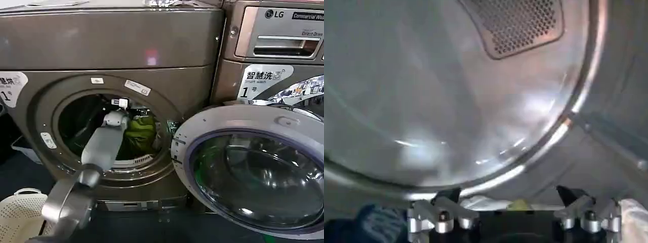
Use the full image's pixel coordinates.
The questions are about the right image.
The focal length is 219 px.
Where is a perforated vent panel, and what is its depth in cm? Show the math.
Position in the image: (516, 23)
Edge pixels: (477, 29), (563, 29)
Size in the image = 563 - 477 = 86 px
True size ≈ 16.9 cm
Depth = focal length * true size / size in the image = 219 * 16.9 / 86 = 43.0 cm
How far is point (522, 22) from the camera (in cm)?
41.6
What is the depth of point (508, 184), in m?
0.498
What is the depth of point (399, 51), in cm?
41.0
